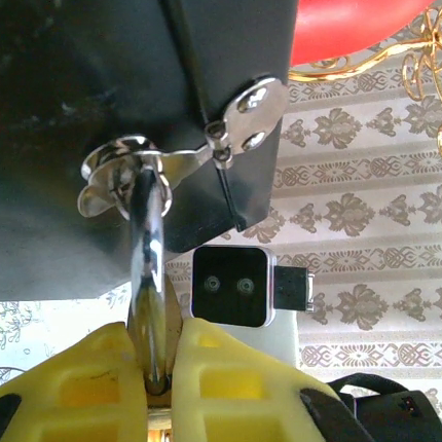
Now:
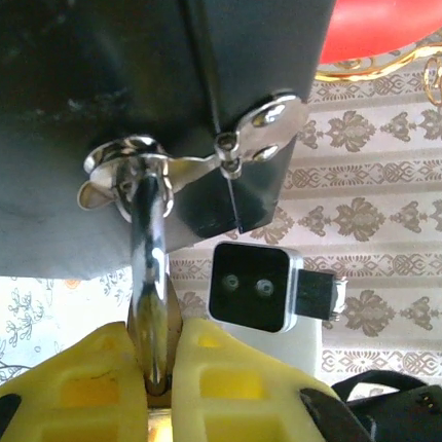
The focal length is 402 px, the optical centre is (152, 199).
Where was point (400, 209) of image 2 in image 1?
[389, 203]
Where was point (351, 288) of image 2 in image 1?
[344, 283]
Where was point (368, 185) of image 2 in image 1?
[356, 181]
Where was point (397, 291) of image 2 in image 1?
[389, 284]
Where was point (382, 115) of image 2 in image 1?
[368, 111]
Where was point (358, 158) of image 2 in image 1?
[345, 155]
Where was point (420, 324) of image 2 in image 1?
[414, 315]
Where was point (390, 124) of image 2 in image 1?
[375, 120]
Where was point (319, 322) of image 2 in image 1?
[294, 314]
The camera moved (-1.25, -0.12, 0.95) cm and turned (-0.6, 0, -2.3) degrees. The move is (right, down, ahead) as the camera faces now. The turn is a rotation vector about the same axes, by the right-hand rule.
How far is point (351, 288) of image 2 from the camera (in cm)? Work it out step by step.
Match in image 1: (344, 283)
Lens distortion: small
With the camera's turn undone = (344, 283) rotated by (0.6, 0, 2.3) degrees = (340, 286)
Parallax in x = 340 - 351 = -11 px
Pixels from centre = 340 - 152 = 188 px
Depth = (focal length × move right - pixels from centre × move ahead) / parallax = (402 × (-1.25) - 188 × 0.95) / (-11) = (-502.5 - 178.6) / (-11) = -681.1 / (-11) = 61.9 cm
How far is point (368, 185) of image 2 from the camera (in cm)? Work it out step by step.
Match in image 1: (356, 181)
Lens distortion: small
With the camera's turn undone = (356, 181) rotated by (0.6, 0, 2.3) degrees = (357, 185)
Parallax in x = 357 - 368 = -11 px
Pixels from centre = 357 - 152 = 205 px
Depth = (focal length × move right - pixels from centre × move ahead) / parallax = (402 × (-1.25) - 205 × 0.95) / (-11) = (-502.5 - 194.75) / (-11) = -697.25 / (-11) = 63.4 cm
